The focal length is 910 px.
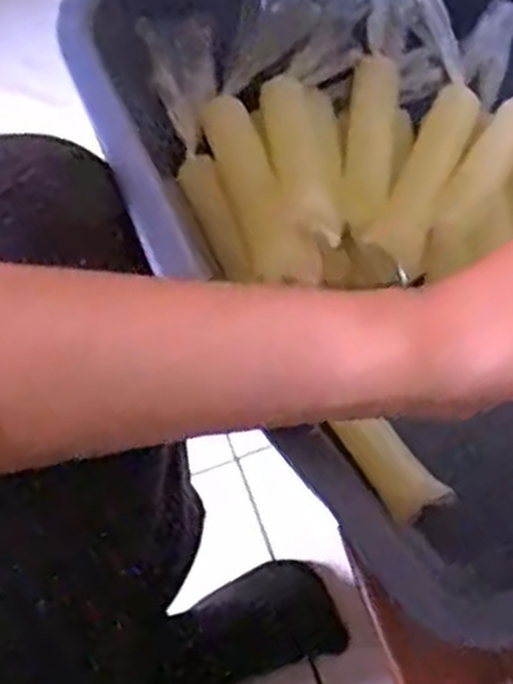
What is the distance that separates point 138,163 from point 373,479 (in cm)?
19.0

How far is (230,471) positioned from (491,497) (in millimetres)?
387

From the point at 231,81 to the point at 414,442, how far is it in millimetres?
220

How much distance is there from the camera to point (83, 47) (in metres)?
0.402

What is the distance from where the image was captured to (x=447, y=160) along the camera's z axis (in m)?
0.513

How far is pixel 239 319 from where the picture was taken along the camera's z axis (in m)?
0.307

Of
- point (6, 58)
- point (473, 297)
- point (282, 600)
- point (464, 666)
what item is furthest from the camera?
point (6, 58)

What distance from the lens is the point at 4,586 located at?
18.32 inches

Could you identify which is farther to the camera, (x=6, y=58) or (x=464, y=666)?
(x=6, y=58)

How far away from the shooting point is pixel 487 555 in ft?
1.509

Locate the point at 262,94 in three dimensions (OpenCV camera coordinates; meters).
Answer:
(0.005, -0.135, 0.536)

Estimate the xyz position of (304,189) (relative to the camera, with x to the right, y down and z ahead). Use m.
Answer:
(0.026, -0.077, 0.487)

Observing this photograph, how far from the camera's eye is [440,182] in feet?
1.679

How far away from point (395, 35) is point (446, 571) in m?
0.310

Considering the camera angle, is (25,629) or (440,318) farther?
(25,629)

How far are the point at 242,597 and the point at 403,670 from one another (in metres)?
0.300

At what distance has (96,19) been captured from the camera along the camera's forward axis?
48.2 cm

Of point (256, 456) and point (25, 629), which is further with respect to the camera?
point (256, 456)

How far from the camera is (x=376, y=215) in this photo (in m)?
0.511

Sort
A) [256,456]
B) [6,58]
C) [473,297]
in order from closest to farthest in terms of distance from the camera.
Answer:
[473,297]
[256,456]
[6,58]

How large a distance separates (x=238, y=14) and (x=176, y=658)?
48.2 cm

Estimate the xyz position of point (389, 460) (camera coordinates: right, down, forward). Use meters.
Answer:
(0.069, 0.062, 0.466)

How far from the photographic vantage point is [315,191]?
1.595 ft
